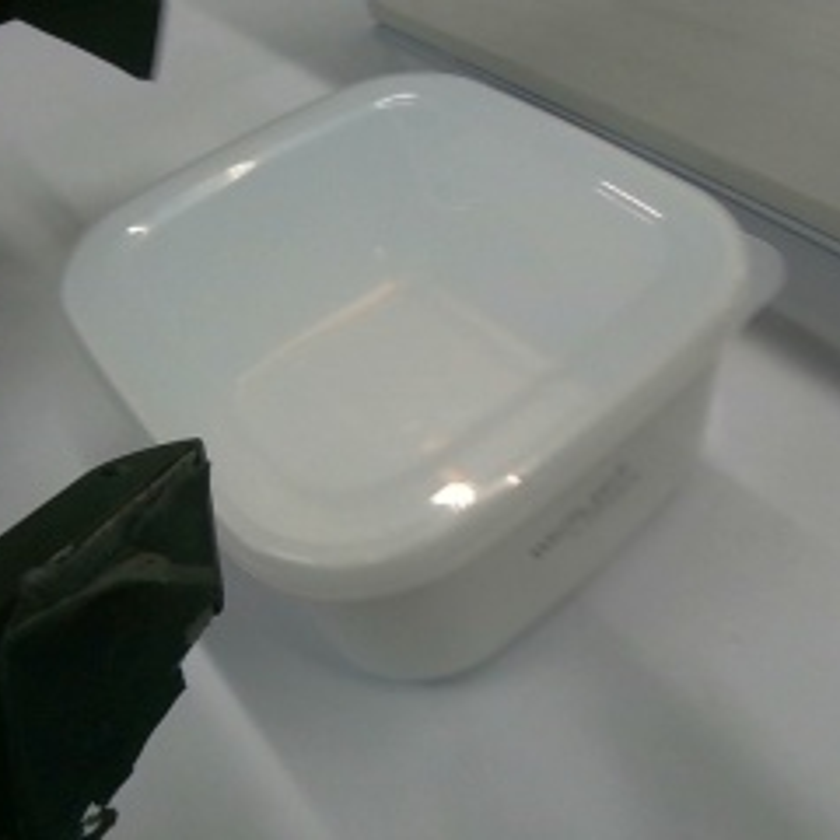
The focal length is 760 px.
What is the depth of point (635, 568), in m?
0.176
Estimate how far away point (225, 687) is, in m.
0.169
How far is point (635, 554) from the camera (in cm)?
17.9
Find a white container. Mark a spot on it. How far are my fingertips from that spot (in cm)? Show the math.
Where the fingertips would meet: at (580, 463), depth ~ 11.2 cm
White container: at (491, 428), depth ~ 12.4 cm
Forward = object depth - fingertip depth = 12.4 - 11.2 = 1.2 cm
Right of the fingertips ~ -1.3 cm
Down from the fingertips ~ -0.5 cm
Total distance = sqrt(forward**2 + right**2 + down**2) = sqrt(1.2**2 + (-1.3)**2 + (-0.5)**2) = 1.8 cm
